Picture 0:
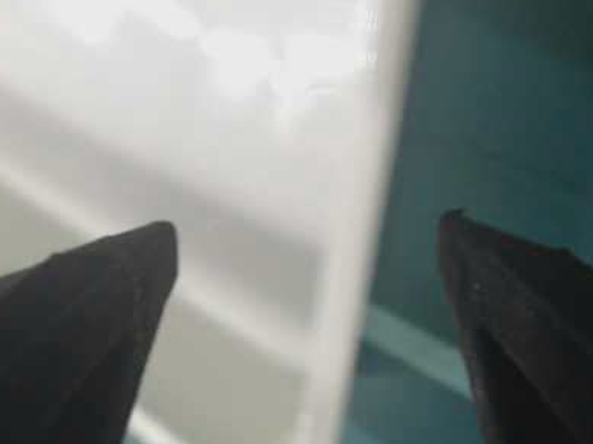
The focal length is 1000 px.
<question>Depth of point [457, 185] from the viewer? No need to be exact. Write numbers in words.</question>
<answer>ten inches</answer>
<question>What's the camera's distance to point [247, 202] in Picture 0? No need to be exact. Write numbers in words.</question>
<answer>twelve inches</answer>
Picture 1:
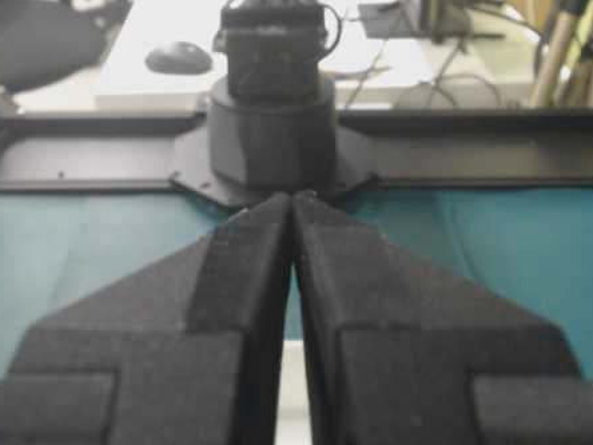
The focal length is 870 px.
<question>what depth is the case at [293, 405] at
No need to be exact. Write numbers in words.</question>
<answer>twenty-two inches</answer>
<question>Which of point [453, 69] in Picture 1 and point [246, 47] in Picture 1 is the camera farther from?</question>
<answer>point [453, 69] in Picture 1</answer>
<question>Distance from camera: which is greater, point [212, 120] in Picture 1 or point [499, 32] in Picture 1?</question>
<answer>point [499, 32] in Picture 1</answer>
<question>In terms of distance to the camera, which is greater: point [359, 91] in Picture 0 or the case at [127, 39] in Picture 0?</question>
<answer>the case at [127, 39] in Picture 0</answer>
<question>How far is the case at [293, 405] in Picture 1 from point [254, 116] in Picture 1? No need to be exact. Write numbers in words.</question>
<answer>twelve inches</answer>
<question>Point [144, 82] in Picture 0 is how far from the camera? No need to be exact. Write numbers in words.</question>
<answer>twelve inches</answer>
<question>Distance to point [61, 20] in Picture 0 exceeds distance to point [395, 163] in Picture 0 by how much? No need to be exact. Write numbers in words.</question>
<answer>three inches</answer>
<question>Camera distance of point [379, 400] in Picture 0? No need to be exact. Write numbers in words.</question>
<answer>eleven inches</answer>
